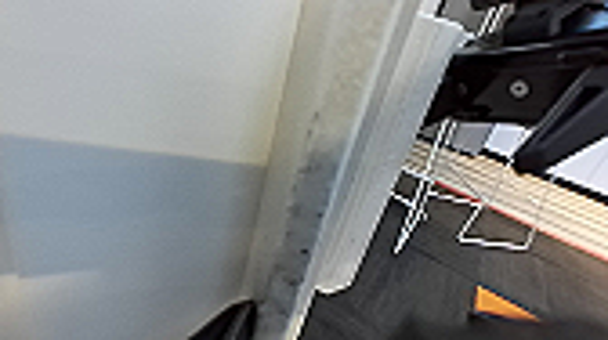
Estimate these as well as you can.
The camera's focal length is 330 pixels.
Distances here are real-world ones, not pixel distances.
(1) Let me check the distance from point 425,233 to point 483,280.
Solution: 40.8 centimetres
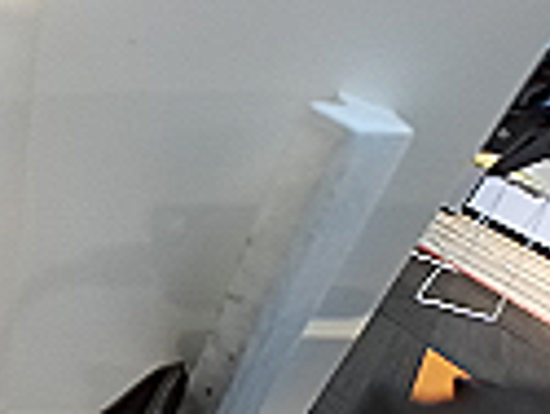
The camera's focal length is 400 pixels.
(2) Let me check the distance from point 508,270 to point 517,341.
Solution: 78.6 centimetres
